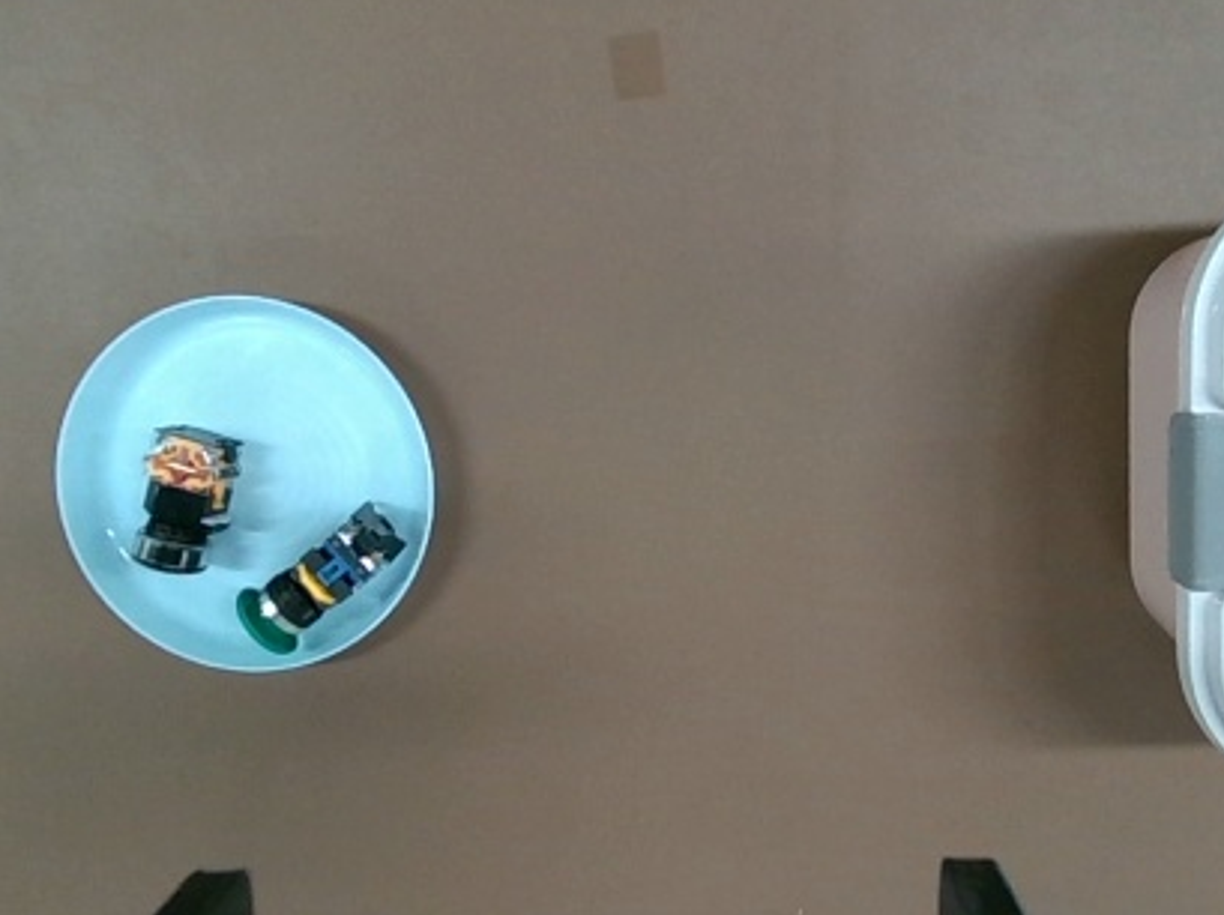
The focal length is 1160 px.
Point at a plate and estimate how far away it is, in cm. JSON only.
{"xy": [243, 366], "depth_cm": 56.5}
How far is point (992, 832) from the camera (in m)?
0.589
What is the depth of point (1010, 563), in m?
0.570
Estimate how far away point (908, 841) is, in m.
0.591
